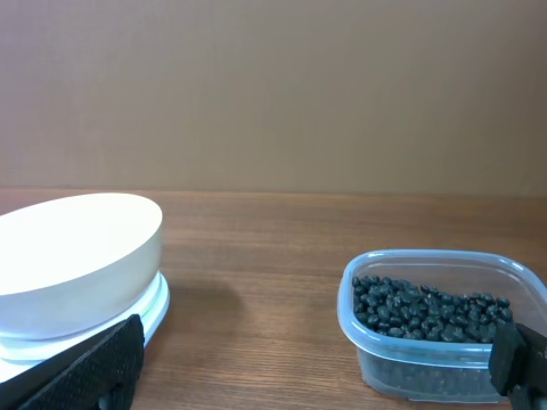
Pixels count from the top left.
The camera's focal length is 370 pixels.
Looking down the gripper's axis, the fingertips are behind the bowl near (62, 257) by 246 millimeters.
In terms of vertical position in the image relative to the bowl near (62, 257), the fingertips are further down.
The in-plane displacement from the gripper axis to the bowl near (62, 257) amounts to 271 millimeters left and 136 millimeters down.
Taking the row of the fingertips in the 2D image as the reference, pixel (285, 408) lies below it.
